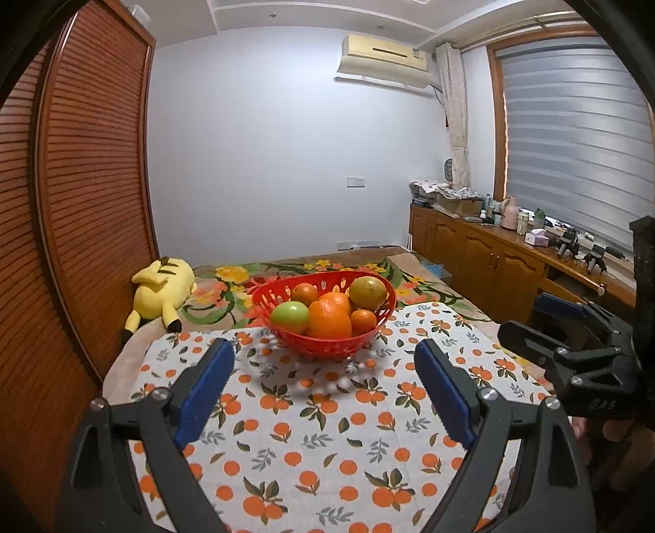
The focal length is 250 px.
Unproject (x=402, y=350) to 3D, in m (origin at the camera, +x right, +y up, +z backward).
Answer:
(0.143, -0.145, -0.440)

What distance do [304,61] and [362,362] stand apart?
2.394 metres

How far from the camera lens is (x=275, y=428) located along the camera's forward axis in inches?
11.28

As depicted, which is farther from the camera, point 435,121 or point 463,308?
point 435,121

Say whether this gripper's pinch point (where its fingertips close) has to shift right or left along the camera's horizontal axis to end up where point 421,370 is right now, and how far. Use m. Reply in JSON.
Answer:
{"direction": "right", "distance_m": 0.046}

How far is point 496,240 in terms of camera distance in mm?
1377

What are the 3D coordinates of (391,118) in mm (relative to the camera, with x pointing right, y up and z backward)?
(624, 1471, -2034)

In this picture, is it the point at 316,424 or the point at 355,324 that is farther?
the point at 355,324

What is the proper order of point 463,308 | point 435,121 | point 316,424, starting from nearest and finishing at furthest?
1. point 316,424
2. point 463,308
3. point 435,121

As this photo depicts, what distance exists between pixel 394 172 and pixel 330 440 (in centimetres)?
240.6

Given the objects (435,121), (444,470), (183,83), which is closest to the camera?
(444,470)

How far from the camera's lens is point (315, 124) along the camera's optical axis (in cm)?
193.2

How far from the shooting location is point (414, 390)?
0.346 m

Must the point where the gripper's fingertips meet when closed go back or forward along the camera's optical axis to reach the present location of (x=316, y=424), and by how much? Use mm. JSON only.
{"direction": "forward", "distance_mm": 165}

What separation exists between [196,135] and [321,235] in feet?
4.894

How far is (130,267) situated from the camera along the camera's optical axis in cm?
85.0

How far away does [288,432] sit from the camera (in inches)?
11.08

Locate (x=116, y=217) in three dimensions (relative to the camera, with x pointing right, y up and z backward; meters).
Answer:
(-0.850, 0.220, -0.738)

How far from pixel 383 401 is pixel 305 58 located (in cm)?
248.8

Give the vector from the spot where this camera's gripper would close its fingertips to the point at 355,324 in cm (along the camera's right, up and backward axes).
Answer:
(5.0, -5.5, -29.3)

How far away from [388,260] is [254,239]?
4.114 ft

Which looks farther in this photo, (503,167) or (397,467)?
(503,167)

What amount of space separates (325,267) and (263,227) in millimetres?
978

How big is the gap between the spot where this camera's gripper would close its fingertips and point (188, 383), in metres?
0.074

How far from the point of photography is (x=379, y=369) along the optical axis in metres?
0.395

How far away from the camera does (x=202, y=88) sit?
1.553 meters

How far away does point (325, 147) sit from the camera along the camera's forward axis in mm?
2035
